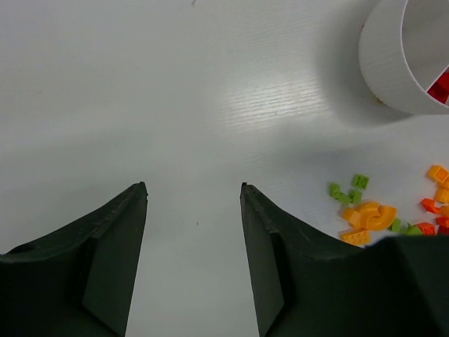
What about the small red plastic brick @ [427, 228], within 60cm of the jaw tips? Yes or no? yes
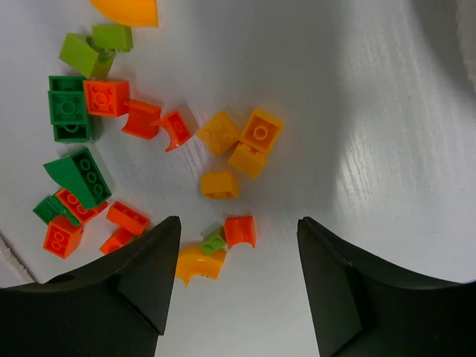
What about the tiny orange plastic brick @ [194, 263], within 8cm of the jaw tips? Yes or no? yes
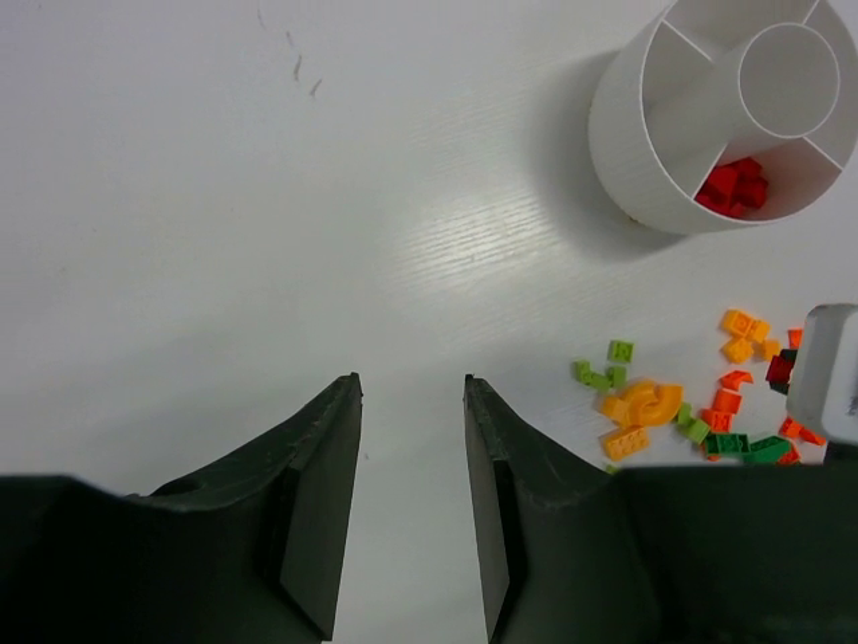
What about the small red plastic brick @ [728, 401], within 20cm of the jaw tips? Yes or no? no
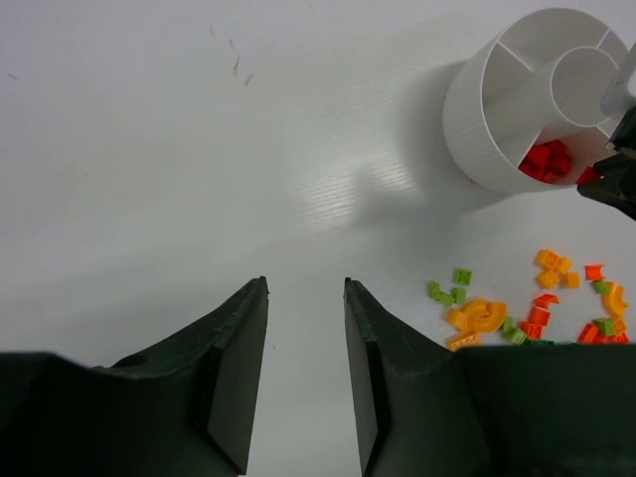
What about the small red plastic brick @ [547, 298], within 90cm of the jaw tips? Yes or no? yes
